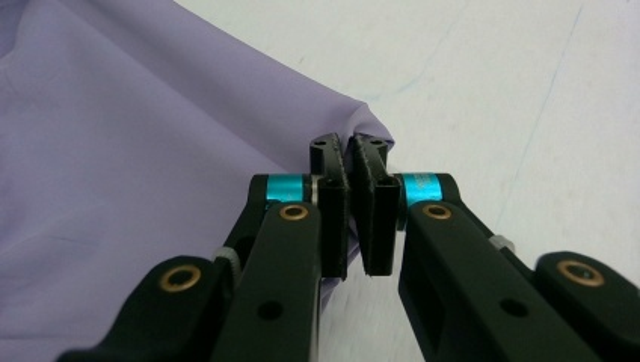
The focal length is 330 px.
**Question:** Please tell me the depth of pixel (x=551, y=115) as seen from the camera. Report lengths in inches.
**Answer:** 7.2 inches.

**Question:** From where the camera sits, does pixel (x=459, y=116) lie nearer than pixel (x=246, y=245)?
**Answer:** No.

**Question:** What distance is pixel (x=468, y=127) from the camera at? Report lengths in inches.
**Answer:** 7.2 inches.

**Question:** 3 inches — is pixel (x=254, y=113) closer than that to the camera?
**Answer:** No.

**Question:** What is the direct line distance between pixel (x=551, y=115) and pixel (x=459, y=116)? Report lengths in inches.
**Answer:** 2.0 inches.

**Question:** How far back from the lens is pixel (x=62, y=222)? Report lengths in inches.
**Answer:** 6.5 inches.

